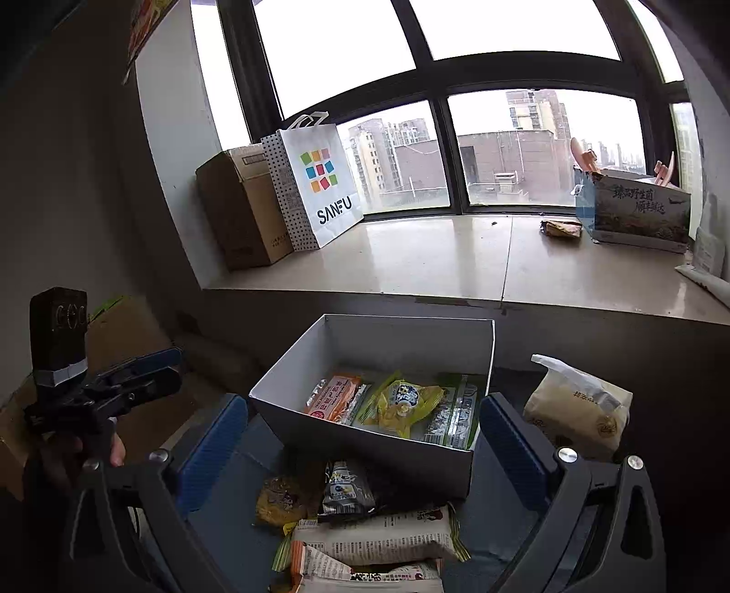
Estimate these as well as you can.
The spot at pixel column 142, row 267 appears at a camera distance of 1.070m.
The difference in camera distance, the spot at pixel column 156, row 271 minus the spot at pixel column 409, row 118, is 0.322m.
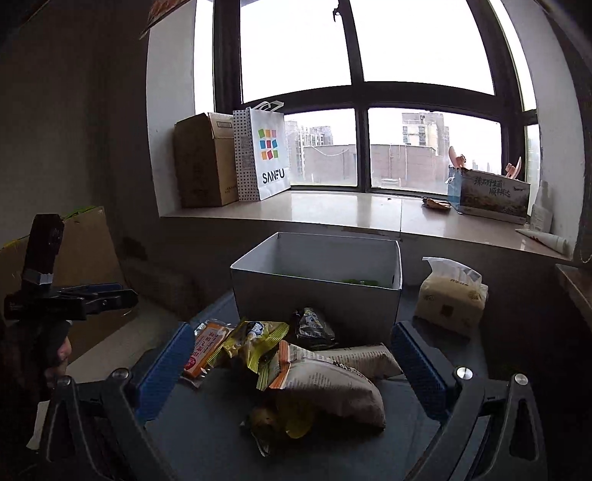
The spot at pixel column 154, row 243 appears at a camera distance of 0.978m.
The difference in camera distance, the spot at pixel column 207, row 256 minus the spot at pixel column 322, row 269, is 0.261m.
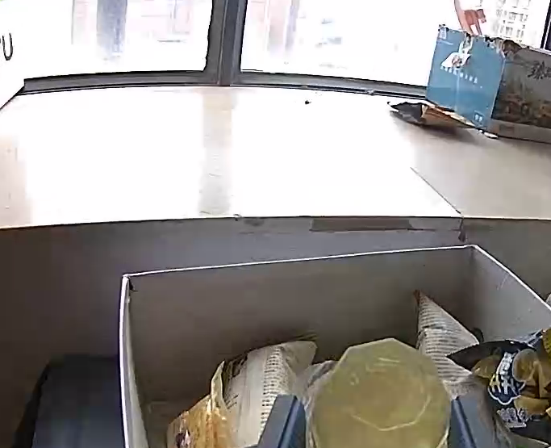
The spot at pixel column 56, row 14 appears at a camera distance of 0.801m.
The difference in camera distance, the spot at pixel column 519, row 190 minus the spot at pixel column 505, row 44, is -0.159m.
